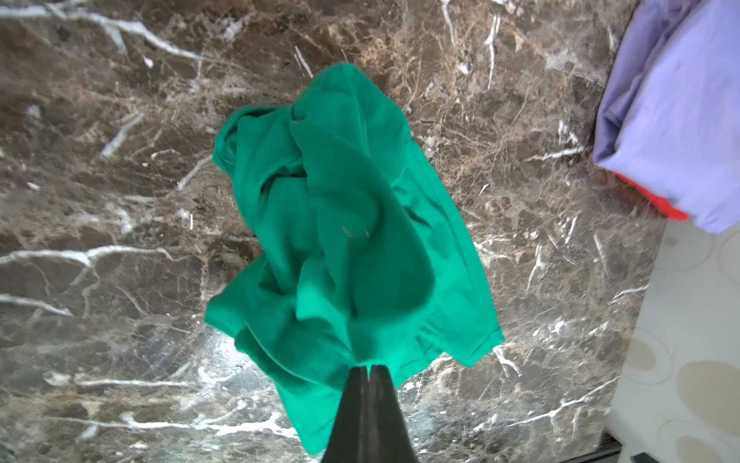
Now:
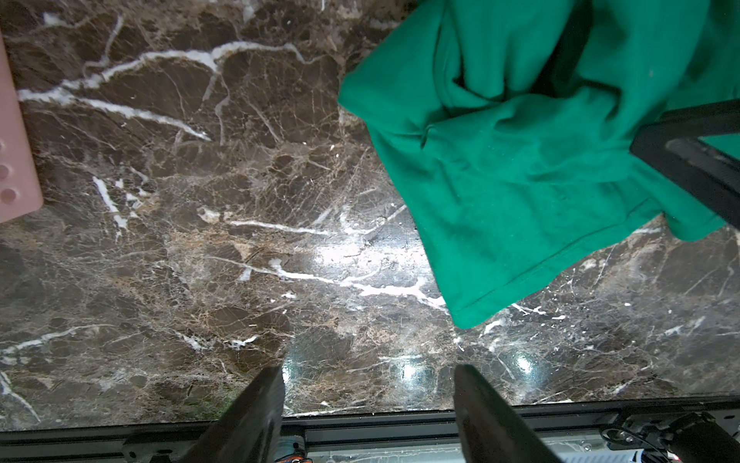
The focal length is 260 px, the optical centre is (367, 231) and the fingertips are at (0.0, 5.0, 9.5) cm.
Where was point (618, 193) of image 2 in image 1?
[416, 339]
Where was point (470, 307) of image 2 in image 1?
[316, 435]
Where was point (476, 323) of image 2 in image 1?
[323, 447]
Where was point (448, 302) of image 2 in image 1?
[298, 432]
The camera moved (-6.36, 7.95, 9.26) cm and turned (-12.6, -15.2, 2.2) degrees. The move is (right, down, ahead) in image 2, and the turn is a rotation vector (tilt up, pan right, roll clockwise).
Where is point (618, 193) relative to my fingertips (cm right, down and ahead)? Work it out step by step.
Match in image 1: (416, 339)
Lens distortion: small
Corrected for the turn = (416, 339) rotated by (12.6, 15.2, -2.2) degrees = (491, 280)
Shift in x = 491 - 618 = -127 px
Pixels from centre = 491 - 367 = 124 px
Depth = (focal length * move right - pixels from centre * move ahead) / shift = (260 * (-6.36) - 124 * 9.26) / (-127) = (-1653.6 - 1148.24) / (-127) = -2801.84 / (-127) = 22.1 cm
Right of the camera ≈ 21.5 cm
Down from the camera ≈ -3.0 cm
From the fingertips = (right, down, depth) - fingertips = (21.5, -3.0, 22.1) - (0.0, 5.0, 9.5) = (21.5, -8.0, 12.6) cm
Between the fingers? no
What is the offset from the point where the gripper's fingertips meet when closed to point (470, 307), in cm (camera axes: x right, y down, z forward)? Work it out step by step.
Match in image 1: (316, 435)
Lens distortion: small
Corrected for the turn = (316, 435) rotated by (12.6, 15.2, -2.2) degrees = (394, 354)
Shift in x = 394 - 470 = -76 px
Pixels from centre = 394 - 367 = 27 px
Depth = (focal length * move right - pixels from centre * move ahead) / shift = (260 * (-6.36) - 27 * 9.26) / (-76) = (-1653.6 - 250.02) / (-76) = -1903.62 / (-76) = 25.0 cm
Right of the camera ≈ 9.9 cm
Down from the camera ≈ 6.8 cm
From the fingertips = (right, down, depth) - fingertips = (9.9, 6.8, 25.0) - (0.0, 5.0, 9.5) = (9.9, 1.8, 15.5) cm
Between the fingers? no
